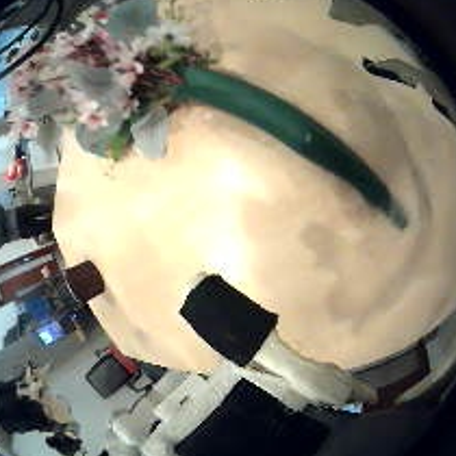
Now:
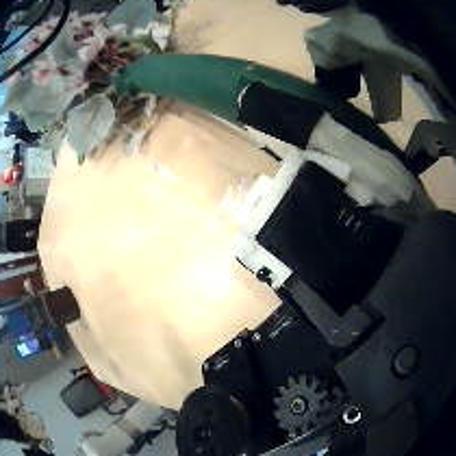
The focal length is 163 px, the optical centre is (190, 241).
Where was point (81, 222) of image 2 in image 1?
[100, 189]
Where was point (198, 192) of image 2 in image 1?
[232, 131]
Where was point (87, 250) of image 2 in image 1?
[109, 217]
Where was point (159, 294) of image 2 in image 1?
[193, 245]
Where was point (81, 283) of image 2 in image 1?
[104, 256]
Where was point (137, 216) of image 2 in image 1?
[165, 166]
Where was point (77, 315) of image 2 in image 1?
[100, 289]
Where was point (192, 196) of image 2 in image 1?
[225, 136]
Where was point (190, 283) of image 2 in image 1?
[227, 227]
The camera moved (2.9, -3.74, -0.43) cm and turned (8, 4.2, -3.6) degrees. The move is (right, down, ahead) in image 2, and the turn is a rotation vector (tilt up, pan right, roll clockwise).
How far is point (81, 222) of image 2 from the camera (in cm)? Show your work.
Same point in image 1: (100, 189)
Lens distortion: too large to triangulate
Estimated depth ≈ 31.0 cm
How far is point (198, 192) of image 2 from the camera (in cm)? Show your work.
Same point in image 1: (232, 131)
Lens distortion: too large to triangulate
Estimated depth ≈ 16.5 cm
